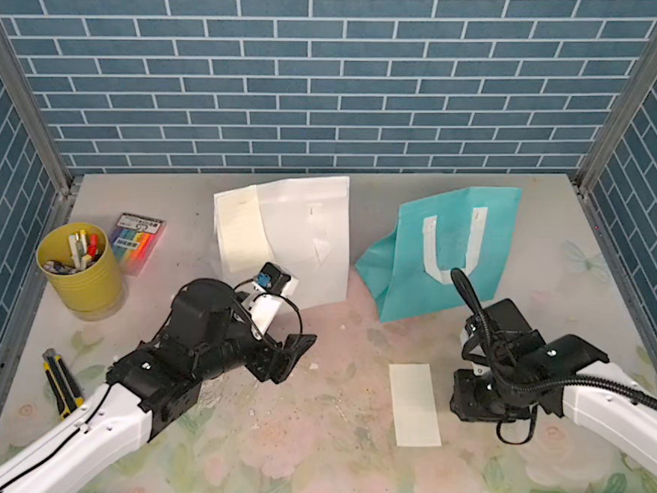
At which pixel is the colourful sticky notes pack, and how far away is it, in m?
(134, 239), 1.111 m
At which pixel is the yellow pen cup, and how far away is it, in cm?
(77, 259), 95.1 cm
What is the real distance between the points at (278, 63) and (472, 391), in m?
0.674
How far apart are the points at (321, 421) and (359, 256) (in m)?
0.291
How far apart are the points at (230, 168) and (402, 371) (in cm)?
60.7
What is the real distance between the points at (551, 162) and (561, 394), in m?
0.795
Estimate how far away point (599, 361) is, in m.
0.585
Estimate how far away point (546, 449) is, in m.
0.869
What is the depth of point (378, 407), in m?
0.901
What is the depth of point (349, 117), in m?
1.142
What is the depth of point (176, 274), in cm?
107.2
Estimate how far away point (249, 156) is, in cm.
122.2
